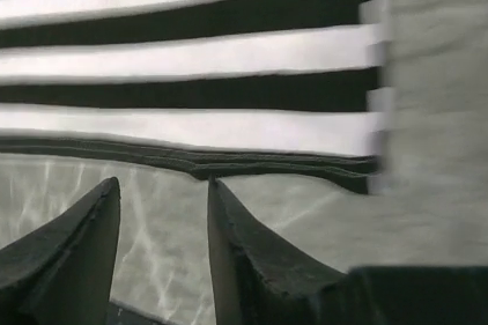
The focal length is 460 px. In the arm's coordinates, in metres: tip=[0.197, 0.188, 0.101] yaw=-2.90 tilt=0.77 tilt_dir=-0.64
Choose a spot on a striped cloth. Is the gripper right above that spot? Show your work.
Striped cloth: at (175, 14)
Spot straight below the gripper: (269, 123)
Error right in the image: about -0.053 m
Error up in the image: about 0.051 m
Image right, in the arm's axes = (cos(yaw), sin(yaw)) = (cos(-2.90), sin(-2.90)) = (-0.971, -0.239)
Image up, in the arm's axes = (-sin(yaw), cos(yaw)) = (0.239, -0.971)
Move = error right * image right + error up * image up = -0.053 * (-0.971, -0.239) + 0.051 * (0.239, -0.971) = (0.064, -0.037) m
Target = tip + move = (0.197, 0.188) + (0.064, -0.037) = (0.261, 0.151) m
Distance to move = sqrt(0.064^2 + (-0.037)^2) = 0.074 m
Lined up (within 0.02 m)? 0.074 >= 0.02, so no
